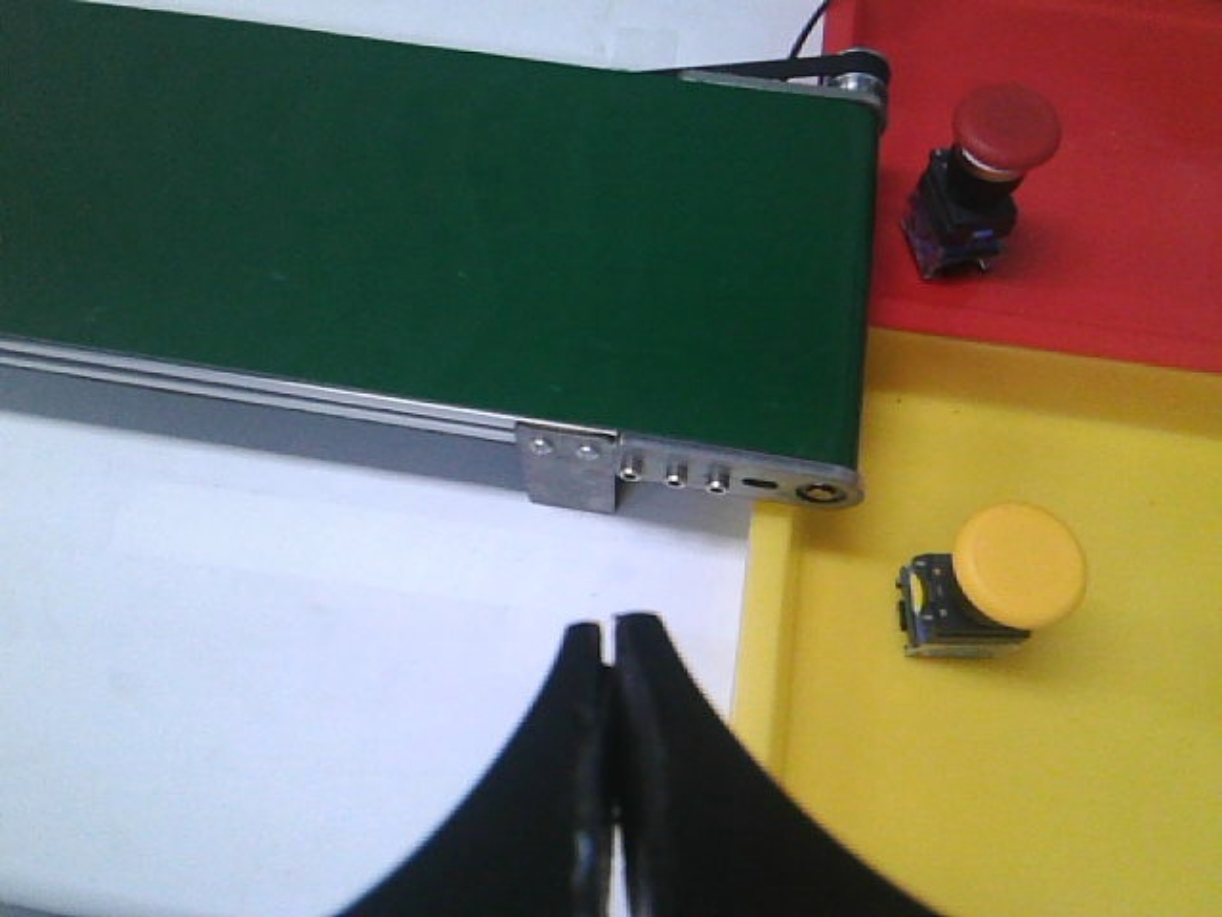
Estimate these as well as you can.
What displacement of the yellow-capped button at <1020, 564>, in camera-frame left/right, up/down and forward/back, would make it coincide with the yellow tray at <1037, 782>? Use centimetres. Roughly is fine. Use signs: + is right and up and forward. 3, -8, 5
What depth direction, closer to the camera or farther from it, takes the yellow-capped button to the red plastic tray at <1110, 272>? farther
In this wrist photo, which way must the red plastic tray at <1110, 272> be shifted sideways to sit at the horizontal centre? left
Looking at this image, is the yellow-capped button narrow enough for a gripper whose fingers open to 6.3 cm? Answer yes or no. yes
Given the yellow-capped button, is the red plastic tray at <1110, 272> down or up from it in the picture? up
